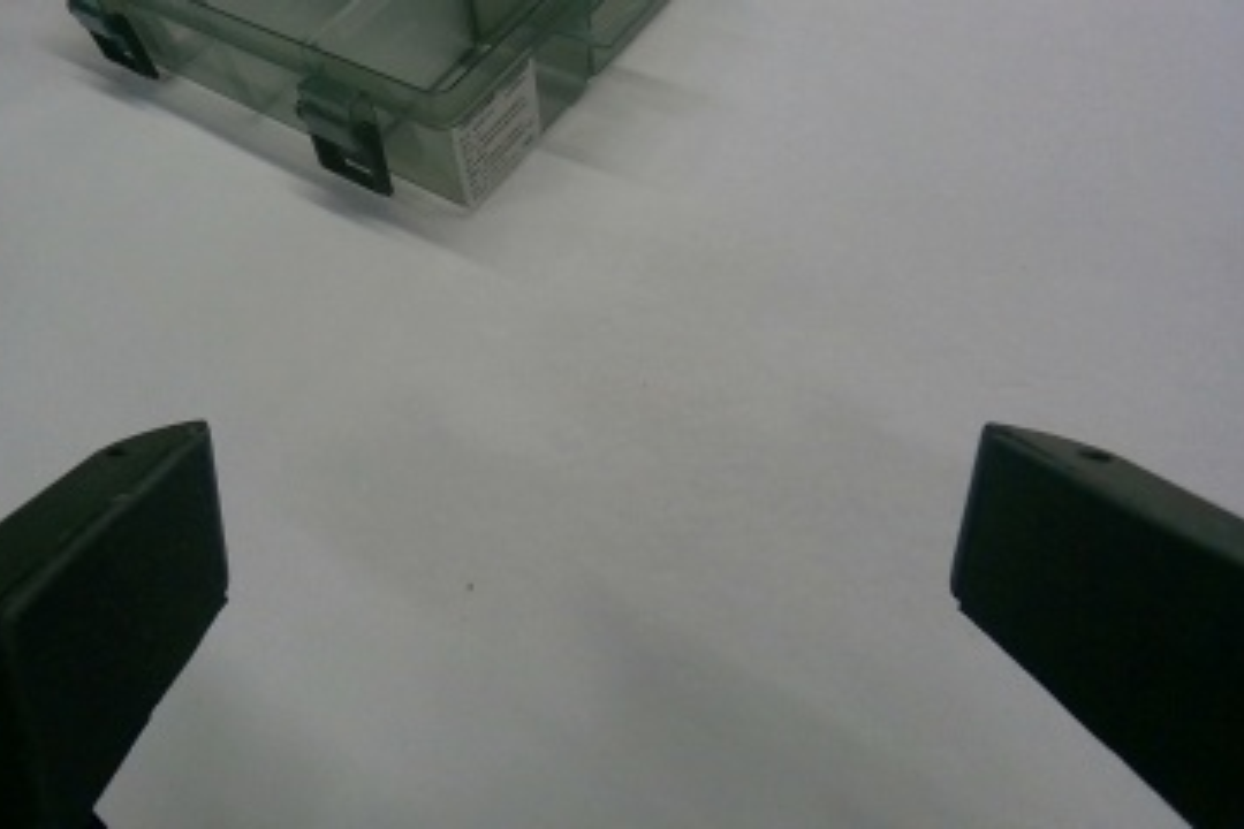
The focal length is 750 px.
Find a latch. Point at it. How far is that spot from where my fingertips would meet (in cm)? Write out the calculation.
Where the fingertips would meet: at (572, 457), depth ≈ 11.2 cm
Latch: at (333, 108), depth ≈ 20.1 cm
Forward = object depth - fingertip depth = 20.1 - 11.2 = 8.9 cm
Right of the fingertips ≈ -5.7 cm
Down from the fingertips ≈ -8.8 cm
Distance = sqrt(forward^2 + right^2 + down^2) = sqrt(8.9^2 + (-5.7)^2 + (-8.8)^2) = 13.8 cm
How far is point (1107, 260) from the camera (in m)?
0.185
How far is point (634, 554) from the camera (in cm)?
16.6
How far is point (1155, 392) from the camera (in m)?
0.168
